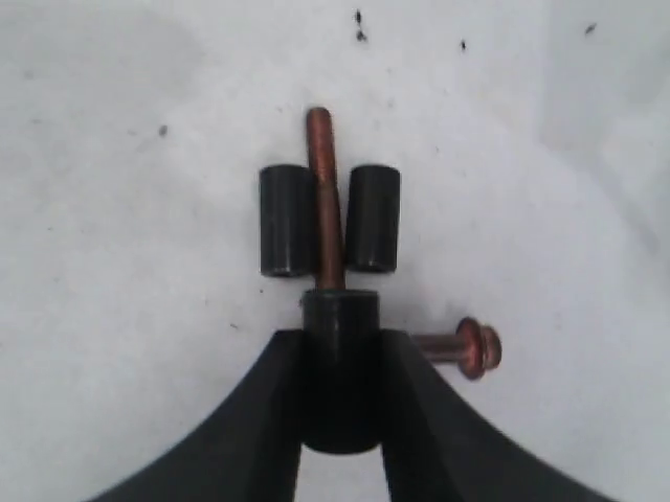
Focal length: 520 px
(1) How much distance separates the camera from the copper bolt near x=324, y=200, in centimeters?
Solution: about 16.5cm
(2) How much distance separates the camera from the black sleeve near x=341, y=392, in centimeters?
Solution: about 10.3cm
(3) How much distance separates the camera from the spot at pixel x=263, y=25, in centimeters?
Solution: about 18.0cm
(4) How much distance separates the camera from the spot at pixel x=318, y=334, in centimeters?
Solution: about 10.5cm
(5) How much distance separates the camera from the spot at pixel x=417, y=18, in centimeters?
Solution: about 19.7cm
(6) How much distance separates the camera from the spot at pixel x=197, y=474, in centimeters?
Solution: about 6.5cm
